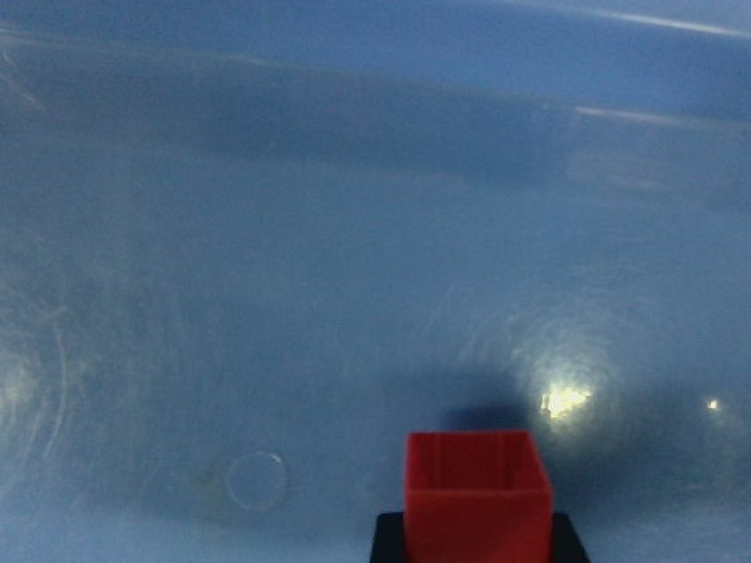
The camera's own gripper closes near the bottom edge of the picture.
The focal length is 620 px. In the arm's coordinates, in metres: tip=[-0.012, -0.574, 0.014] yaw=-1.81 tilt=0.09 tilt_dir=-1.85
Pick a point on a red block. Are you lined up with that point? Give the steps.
Red block: pixel (476, 522)
Going straight down, the gripper lands at: (478, 545)
Error right in the image ≈ -0.004 m
Error up in the image ≈ 0.017 m
Image right, in the arm's axes = (cos(yaw), sin(yaw)) = (cos(-1.81), sin(-1.81)) = (-0.237, -0.972)
Image up, in the arm's axes = (-sin(yaw), cos(yaw)) = (0.972, -0.237)
Move = error right × image right + error up × image up = -0.004 × (-0.237, -0.972) + 0.017 × (0.972, -0.237) = (0.017, 0.000) m
Target = tip + move = (-0.012, -0.574) + (0.017, 0.000) = (0.005, -0.574) m
Length of the move = √(0.017² + 0.000²) = 0.017 m
Lined up (within 0.02 m)? 0.017 < 0.02, so yes
